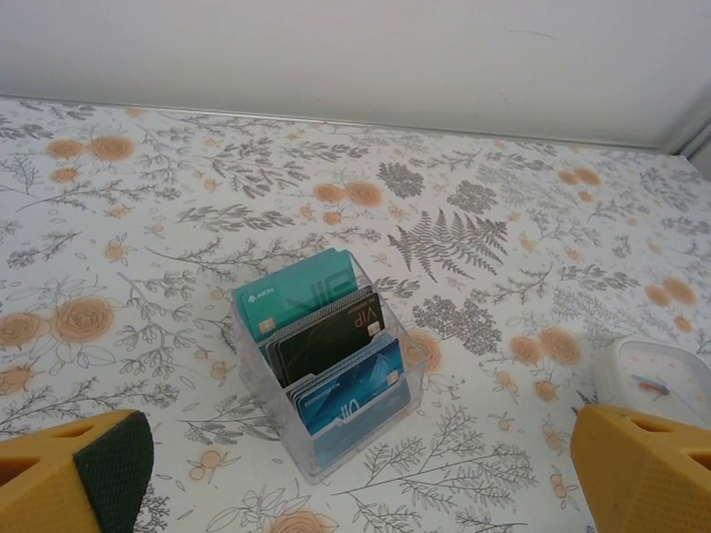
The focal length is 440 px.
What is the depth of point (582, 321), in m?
0.441
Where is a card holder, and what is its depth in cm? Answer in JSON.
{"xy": [317, 454], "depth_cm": 27.5}
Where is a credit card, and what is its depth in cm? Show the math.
Location: (274, 300)
Endpoints: (287, 267), (307, 313)
Span in pixels = √((307 − 287)² + (313 − 267)²) = 50 px
Real span ≈ 3.6 cm
Depth = focal length × real span / span in pixels = 440 × 3.6 / 50 = 31.7 cm
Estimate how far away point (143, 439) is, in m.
0.092
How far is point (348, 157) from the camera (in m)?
0.522
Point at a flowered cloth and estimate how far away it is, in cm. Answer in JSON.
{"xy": [519, 255], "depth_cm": 48.2}
